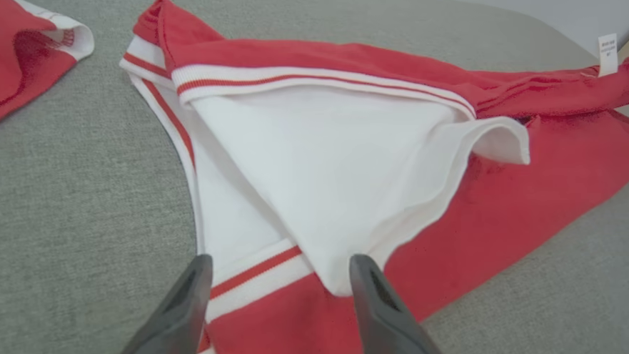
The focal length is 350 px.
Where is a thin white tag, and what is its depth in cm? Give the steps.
Pixel: (610, 51)
Opposite edges: (608, 35), (608, 74)
Size in pixels = 74 − 35 = 39 px
Real size ≈ 3.1 cm
Distance = focal length × real size ÷ size in pixels = 350 × 3.1 ÷ 39 = 27.8 cm
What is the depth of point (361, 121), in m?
0.169
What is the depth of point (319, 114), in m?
0.164
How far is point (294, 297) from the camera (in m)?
0.132
